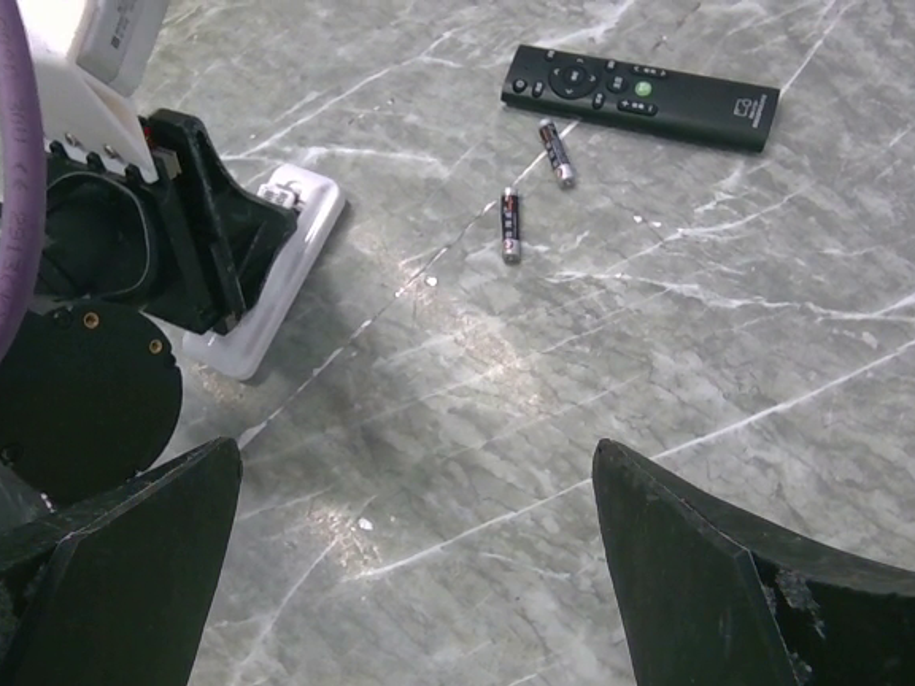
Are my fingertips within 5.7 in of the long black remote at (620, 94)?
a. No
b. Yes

a

